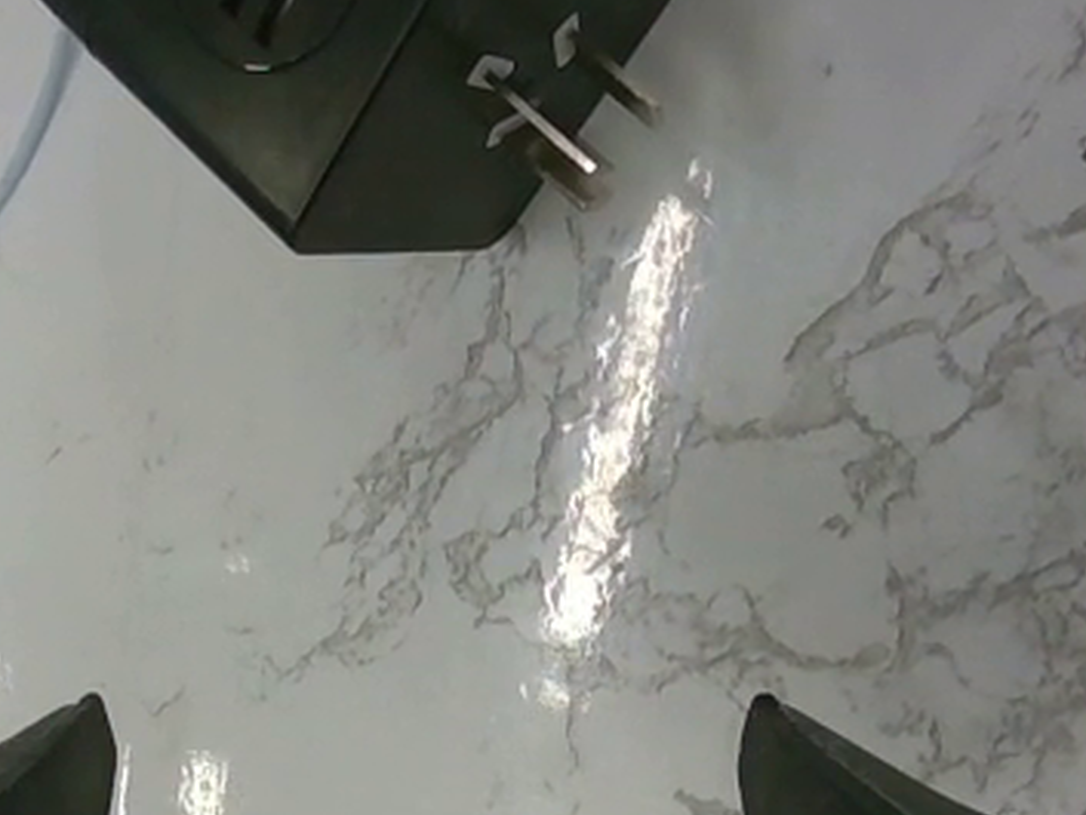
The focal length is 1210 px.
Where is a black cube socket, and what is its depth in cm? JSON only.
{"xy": [376, 19], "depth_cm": 13.9}
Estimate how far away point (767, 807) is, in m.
0.138
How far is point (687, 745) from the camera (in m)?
0.206
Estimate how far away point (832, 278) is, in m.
0.176
